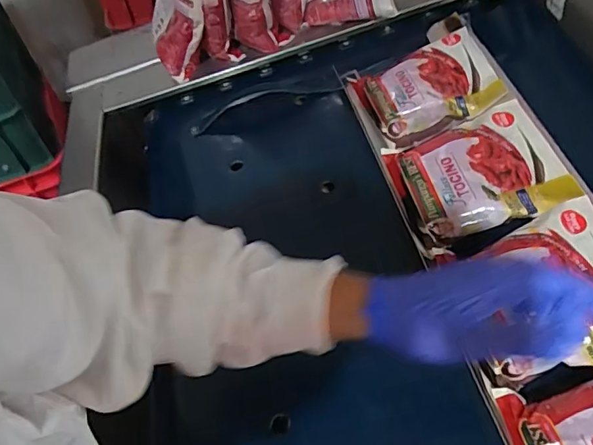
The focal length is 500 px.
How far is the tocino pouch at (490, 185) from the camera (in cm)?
52.2
